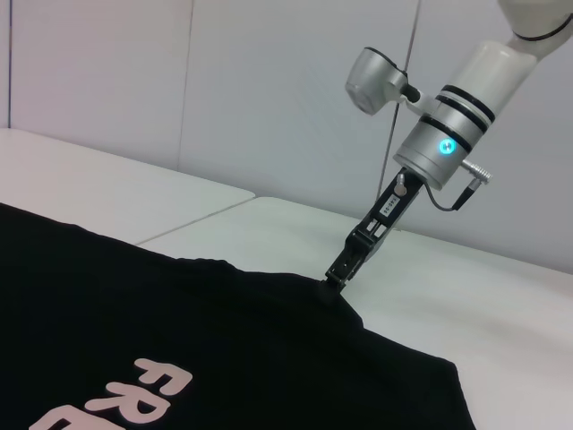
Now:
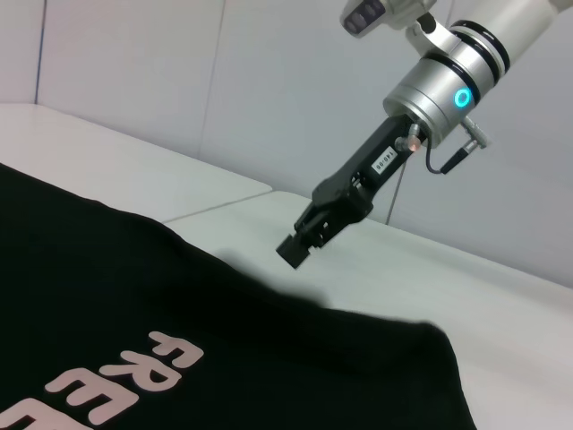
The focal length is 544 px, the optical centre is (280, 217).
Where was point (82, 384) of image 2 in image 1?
[68, 423]
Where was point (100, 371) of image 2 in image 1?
[86, 406]
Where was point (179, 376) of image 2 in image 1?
[168, 404]
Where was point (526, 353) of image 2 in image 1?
[521, 344]
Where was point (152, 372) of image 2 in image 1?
[140, 402]
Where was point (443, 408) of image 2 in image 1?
[440, 411]
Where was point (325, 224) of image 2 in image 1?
moved
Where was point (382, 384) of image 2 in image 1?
[377, 392]
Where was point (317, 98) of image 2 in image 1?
[293, 100]
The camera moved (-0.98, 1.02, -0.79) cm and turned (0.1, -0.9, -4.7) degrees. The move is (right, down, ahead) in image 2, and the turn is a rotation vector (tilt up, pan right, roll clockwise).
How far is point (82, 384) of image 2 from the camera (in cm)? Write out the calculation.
Match in image 1: (68, 423)
Lens distortion: small
Corrected for the turn = (68, 423) rotated by (-0.1, 0.9, 4.7) degrees = (62, 405)
Disparity in y = 405 - 384 = 21 px
Pixels from centre = 405 - 217 = 188 px
Depth = (focal length * move down - pixels from centre * move ahead) / disparity = (544 * 1.02 - 188 * (-0.79)) / 21 = (554.88 - (-148.52)) / 21 = 703.4 / 21 = 33.5 cm
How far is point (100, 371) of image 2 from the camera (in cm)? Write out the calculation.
Match in image 1: (86, 406)
Lens distortion: small
Corrected for the turn = (86, 406) rotated by (-0.1, 0.9, 4.7) degrees = (81, 390)
Disparity in x = 81 - 100 = -19 px
Pixels from centre = 81 - 280 = -199 px
Depth = (focal length * move right - pixels from centre * move ahead) / disparity = (544 * (-0.98) - (-199) * (-0.79)) / (-19) = (-533.12 - 157.21) / (-19) = -690.33 / (-19) = 36.3 cm
